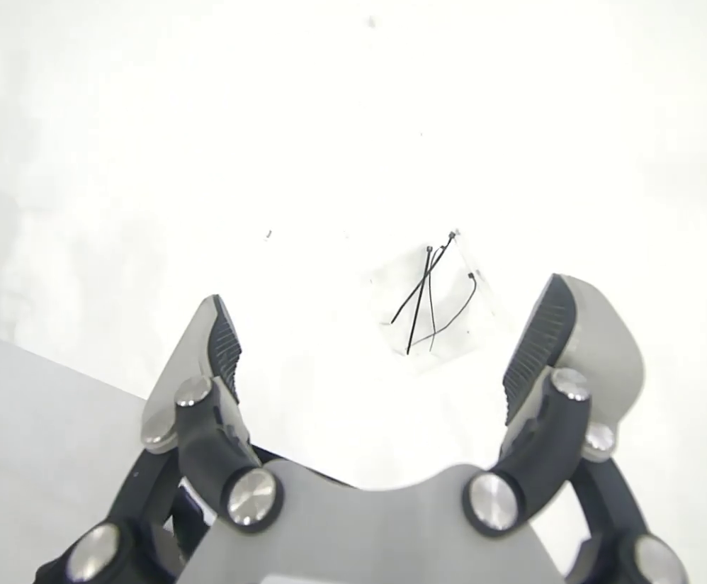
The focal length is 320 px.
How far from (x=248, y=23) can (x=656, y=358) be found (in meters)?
0.457

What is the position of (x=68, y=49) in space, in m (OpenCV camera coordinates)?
(-0.285, -0.246, 0.327)

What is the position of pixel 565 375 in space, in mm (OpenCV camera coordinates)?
(53, 20, 75)

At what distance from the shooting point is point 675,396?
0.800 ft

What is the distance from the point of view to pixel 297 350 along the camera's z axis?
1.041 ft

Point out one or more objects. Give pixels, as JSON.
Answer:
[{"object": "clear sheet", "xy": [455, 341]}, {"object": "zip ties", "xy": [430, 295]}]

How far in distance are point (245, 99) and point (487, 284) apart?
28.0cm

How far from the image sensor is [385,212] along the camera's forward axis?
27.9 centimetres

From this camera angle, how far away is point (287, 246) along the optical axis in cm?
30.5

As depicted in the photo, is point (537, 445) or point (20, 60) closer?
point (537, 445)

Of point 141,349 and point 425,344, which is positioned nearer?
point 425,344

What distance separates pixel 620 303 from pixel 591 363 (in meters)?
0.231

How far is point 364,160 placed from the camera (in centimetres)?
27.7

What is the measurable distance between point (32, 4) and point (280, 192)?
328 mm

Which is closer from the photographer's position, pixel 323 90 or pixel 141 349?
pixel 323 90

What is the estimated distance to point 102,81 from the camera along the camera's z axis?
324mm

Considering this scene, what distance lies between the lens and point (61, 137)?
1.127ft

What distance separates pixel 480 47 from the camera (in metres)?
0.241
